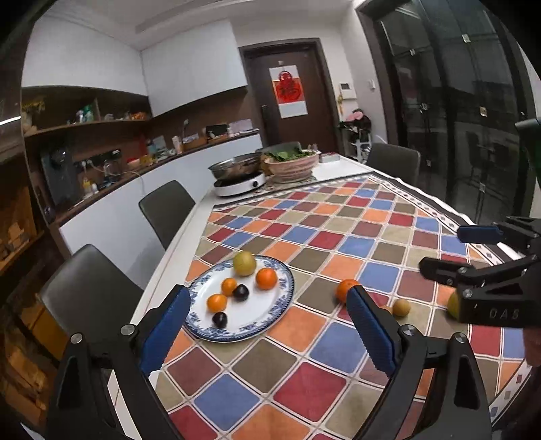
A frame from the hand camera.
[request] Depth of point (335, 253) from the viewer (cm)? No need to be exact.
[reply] That's 42 centimeters.
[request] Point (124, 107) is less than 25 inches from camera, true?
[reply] no
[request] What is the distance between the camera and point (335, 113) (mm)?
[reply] About 2064 millimeters from the camera.
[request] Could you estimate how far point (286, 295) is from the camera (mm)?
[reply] 331 millimeters from the camera.
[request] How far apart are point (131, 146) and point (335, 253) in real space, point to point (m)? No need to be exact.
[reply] About 2.17 meters, straight-line.
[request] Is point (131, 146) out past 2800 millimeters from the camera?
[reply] no
